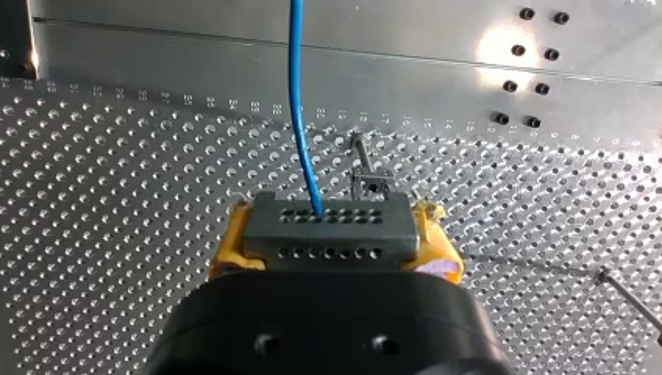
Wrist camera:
* **the spot at pixel (575, 317)/the spot at pixel (476, 111) farther from lens:** The spot at pixel (575, 317).
* **the spot at pixel (511, 267) camera depth:** 51.8 cm.
* **measured distance the spot at pixel (476, 111) to the spot at pixel (108, 297):** 44.3 cm.
* **nearer of the spot at pixel (352, 125) and the spot at pixel (108, 297):** The spot at pixel (352, 125).
* **the spot at pixel (345, 169) depth estimate:** 47.4 cm.
